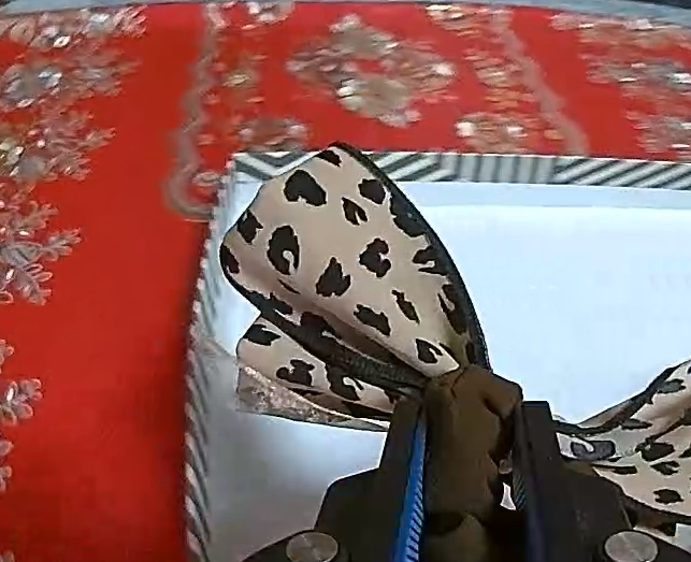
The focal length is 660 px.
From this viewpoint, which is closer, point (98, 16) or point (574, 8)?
point (98, 16)

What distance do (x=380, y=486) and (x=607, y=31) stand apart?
61.4 cm

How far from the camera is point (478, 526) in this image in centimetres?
10.8

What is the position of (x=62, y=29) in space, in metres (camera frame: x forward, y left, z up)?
(0.533, 0.266, 0.220)

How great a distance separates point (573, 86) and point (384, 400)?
0.438m

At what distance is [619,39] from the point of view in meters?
0.572

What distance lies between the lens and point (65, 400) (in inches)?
10.89

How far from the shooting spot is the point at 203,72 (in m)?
0.484

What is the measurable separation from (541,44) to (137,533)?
508 mm

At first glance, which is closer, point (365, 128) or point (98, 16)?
point (365, 128)

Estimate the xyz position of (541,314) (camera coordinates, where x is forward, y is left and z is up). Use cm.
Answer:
(31.4, -9.5, -1.7)

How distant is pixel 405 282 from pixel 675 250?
0.924 feet

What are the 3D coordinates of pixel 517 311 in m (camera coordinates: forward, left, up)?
(0.315, -0.084, -0.015)

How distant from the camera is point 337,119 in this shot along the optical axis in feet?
1.448

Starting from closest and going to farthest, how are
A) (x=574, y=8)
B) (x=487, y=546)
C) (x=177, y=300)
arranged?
(x=487, y=546)
(x=177, y=300)
(x=574, y=8)

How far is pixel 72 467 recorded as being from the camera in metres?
0.253

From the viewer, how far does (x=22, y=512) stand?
0.778ft

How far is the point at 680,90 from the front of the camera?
0.507m

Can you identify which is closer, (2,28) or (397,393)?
(397,393)

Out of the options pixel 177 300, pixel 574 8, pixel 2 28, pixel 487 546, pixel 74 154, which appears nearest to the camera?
pixel 487 546

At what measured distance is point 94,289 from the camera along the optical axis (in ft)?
1.063
